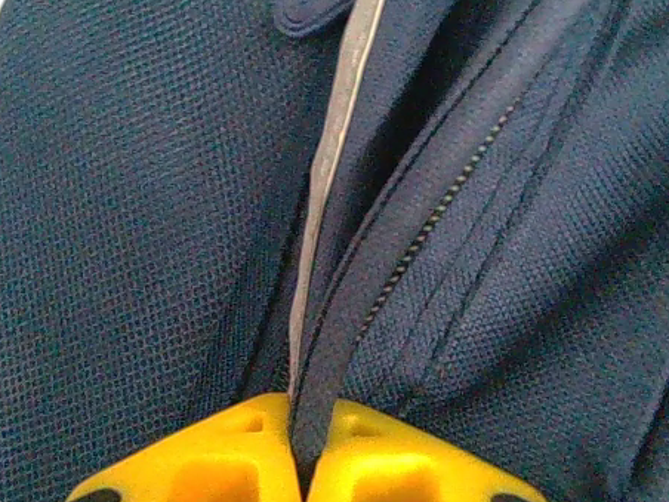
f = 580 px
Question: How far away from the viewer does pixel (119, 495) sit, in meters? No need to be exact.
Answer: I'd say 0.06 m.

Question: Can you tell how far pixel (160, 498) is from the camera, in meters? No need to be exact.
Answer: 0.06 m.

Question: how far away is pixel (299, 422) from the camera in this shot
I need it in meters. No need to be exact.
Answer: It's 0.07 m away.

